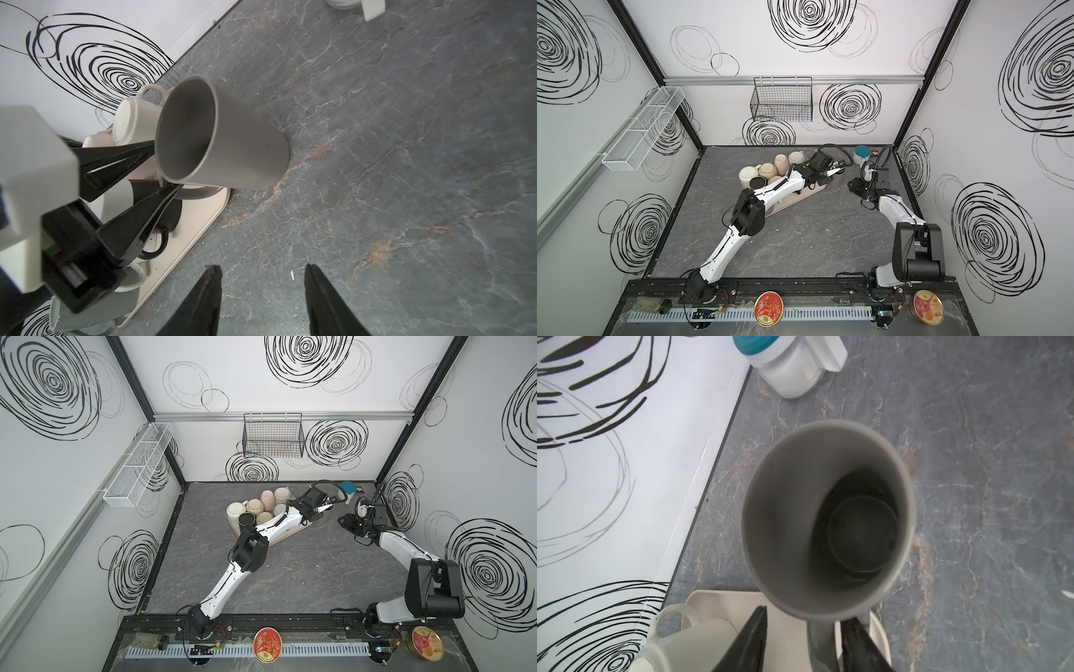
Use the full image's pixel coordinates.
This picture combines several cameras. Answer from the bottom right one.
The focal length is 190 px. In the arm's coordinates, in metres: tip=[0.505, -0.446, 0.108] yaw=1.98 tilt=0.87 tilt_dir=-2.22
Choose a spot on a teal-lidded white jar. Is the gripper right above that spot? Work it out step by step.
Teal-lidded white jar: at (784, 364)
Going straight down, the gripper lands at: (852, 590)
Offset right in the picture ≈ -0.042 m
Offset up in the picture ≈ 0.212 m
Picture right, in the arm's axes = (cos(yaw), sin(yaw)) = (cos(1.98), sin(1.98)) = (-0.398, 0.917)
Picture up, in the arm's axes = (-sin(yaw), cos(yaw)) = (-0.917, -0.398)
Move = offset right × picture right + offset up × picture up = -0.042 × (-0.398, 0.917) + 0.212 × (-0.917, -0.398) = (-0.178, -0.123) m
New position = tip + move = (0.505, -0.446) + (-0.178, -0.123) = (0.327, -0.569) m
Length of the move = √((-0.178)² + (-0.123)²) = 0.216 m
Lined up (within 0.02 m)? 0.216 ≥ 0.02, so no
